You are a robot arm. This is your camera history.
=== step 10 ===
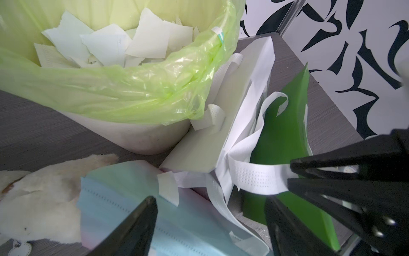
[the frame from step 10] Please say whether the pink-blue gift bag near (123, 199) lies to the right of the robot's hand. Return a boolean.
False
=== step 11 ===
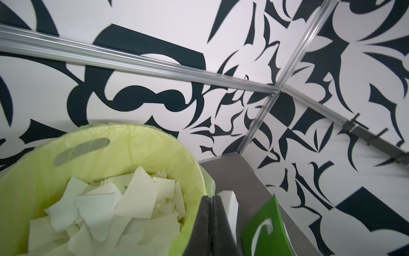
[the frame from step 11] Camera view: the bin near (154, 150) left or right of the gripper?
left
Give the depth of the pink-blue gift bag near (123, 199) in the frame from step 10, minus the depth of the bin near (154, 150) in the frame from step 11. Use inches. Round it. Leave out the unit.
-9
